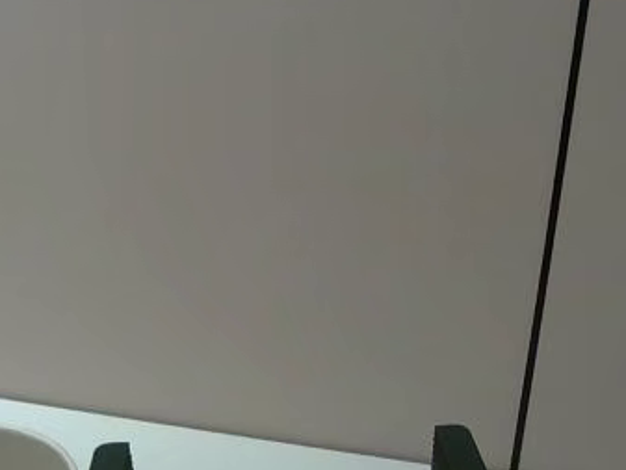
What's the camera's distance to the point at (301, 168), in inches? 14.7 in.
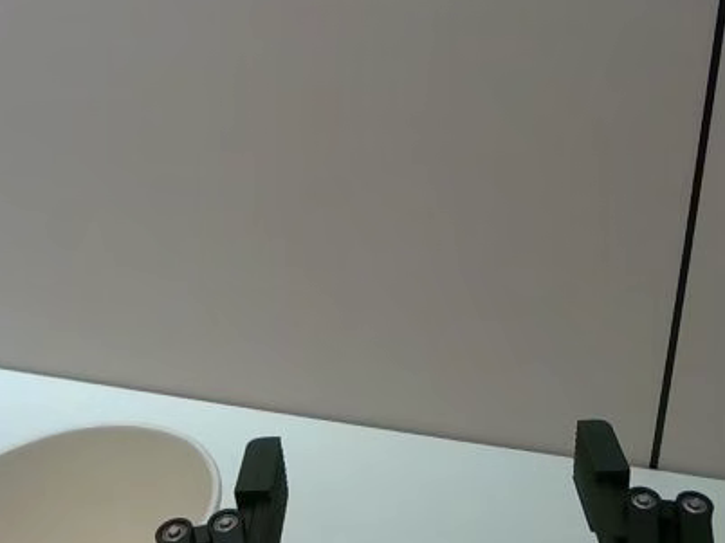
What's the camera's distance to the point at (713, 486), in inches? 14.9 in.
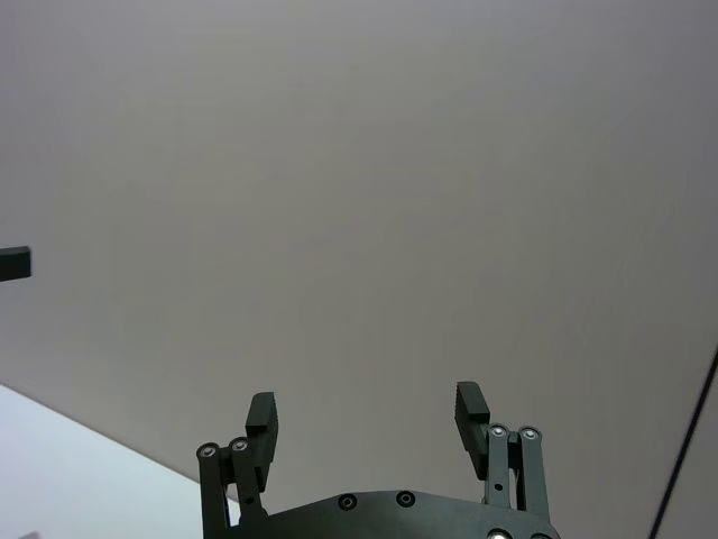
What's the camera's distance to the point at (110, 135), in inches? 18.8 in.
